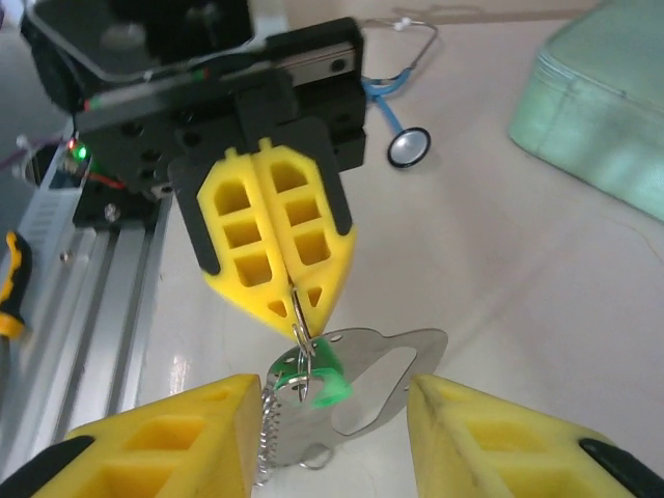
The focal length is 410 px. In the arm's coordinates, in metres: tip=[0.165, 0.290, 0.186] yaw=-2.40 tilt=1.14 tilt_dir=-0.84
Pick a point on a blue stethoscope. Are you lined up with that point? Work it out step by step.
Blue stethoscope: pixel (409, 147)
Spot straight below the gripper: (324, 497)
Error right in the image ≈ 0.076 m
Error up in the image ≈ 0.294 m
Image right, in the arm's axes = (cos(yaw), sin(yaw)) = (cos(-2.40), sin(-2.40)) = (-0.737, -0.675)
Image up, in the arm's axes = (-sin(yaw), cos(yaw)) = (0.675, -0.737)
Move = error right × image right + error up × image up = 0.076 × (-0.737, -0.675) + 0.294 × (0.675, -0.737) = (0.142, -0.268) m
Goal = tip + move = (0.165, 0.290) + (0.142, -0.268) = (0.307, 0.022) m
Length of the move = √(0.142² + (-0.268)²) = 0.303 m
Lined up (within 0.02 m)? 0.303 ≥ 0.02, so no
